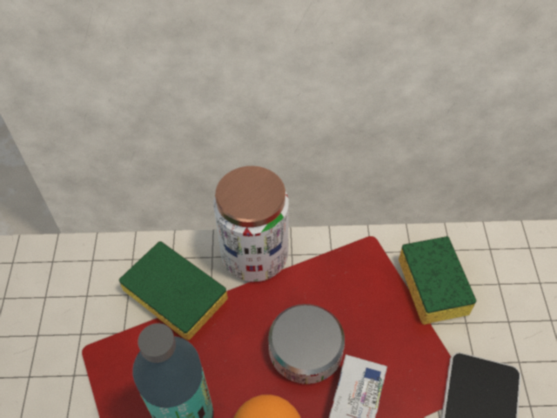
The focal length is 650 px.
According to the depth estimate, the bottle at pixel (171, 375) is 56.4 centimeters from the camera.
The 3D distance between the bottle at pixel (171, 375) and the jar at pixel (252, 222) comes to 19.8 centimeters.
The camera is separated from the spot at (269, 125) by 119.9 centimeters.
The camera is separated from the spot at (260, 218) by 69.8 centimeters.
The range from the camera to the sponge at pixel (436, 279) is 76.0 centimeters.
